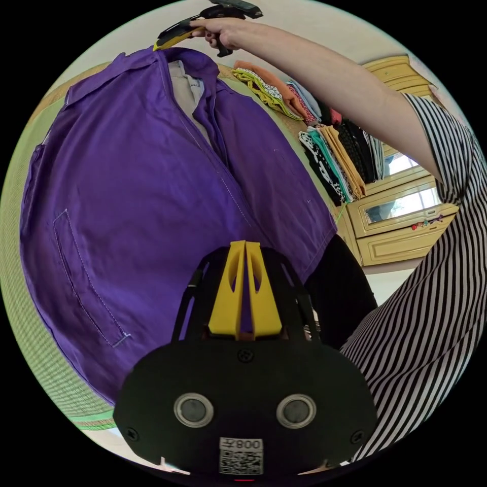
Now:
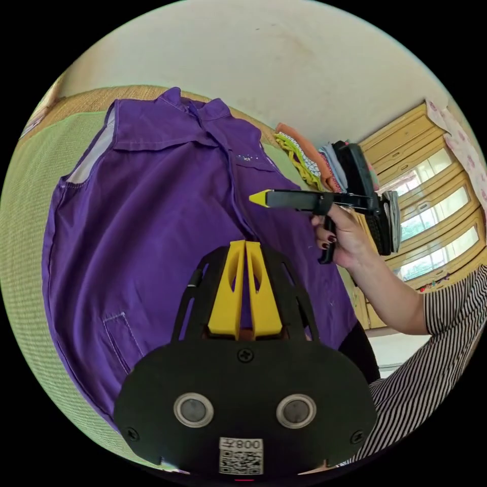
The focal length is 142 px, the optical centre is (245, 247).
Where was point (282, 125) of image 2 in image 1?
[239, 61]
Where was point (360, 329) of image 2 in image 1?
[344, 245]
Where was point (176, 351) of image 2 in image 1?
on the gripper
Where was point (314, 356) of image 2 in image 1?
on the gripper
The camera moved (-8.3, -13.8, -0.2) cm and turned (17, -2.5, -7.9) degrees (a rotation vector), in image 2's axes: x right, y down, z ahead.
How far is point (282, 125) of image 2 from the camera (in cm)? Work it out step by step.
Same point in image 1: (239, 61)
Lens distortion: too large to triangulate
Depth by eye: about 55.9 cm
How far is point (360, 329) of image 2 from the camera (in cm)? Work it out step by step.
Same point in image 1: (344, 245)
Lens distortion: too large to triangulate
Depth by eye: about 33.6 cm
